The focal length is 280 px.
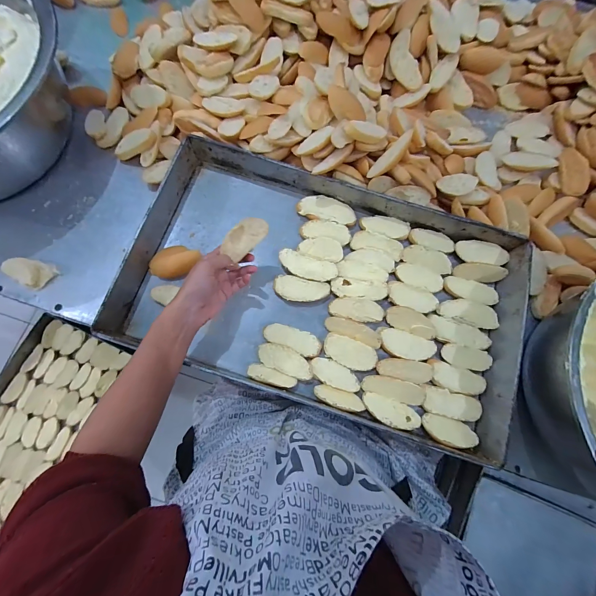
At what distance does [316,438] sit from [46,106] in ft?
2.305

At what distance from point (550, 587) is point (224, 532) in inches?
34.76

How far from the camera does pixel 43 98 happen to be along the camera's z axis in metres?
0.470

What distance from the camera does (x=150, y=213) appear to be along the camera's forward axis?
449 millimetres

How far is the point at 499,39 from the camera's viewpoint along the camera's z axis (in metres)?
0.604

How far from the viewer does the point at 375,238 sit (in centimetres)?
49.7

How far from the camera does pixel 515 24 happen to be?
24.29 inches

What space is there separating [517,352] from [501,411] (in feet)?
0.297

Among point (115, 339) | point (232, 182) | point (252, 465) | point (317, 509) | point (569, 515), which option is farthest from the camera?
point (569, 515)

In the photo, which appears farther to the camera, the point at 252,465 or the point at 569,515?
the point at 569,515

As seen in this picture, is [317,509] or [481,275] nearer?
[317,509]

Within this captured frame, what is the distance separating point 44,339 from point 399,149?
1.109 metres

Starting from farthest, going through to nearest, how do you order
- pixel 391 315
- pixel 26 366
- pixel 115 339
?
pixel 26 366
pixel 391 315
pixel 115 339

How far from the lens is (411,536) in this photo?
219 mm

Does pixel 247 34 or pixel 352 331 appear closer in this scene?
pixel 352 331

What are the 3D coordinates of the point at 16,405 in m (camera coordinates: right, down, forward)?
(-0.837, 0.321, 0.821)

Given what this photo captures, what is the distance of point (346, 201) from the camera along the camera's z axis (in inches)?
20.21

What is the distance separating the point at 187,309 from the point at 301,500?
0.251m

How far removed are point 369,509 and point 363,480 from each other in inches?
0.93

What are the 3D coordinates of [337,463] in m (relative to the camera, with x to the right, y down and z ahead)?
(0.036, 0.152, 0.253)

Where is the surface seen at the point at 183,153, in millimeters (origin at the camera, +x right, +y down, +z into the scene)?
(-201, -253, 488)

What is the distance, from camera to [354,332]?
17.76 inches

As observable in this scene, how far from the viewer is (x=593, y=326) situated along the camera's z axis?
50.1 cm
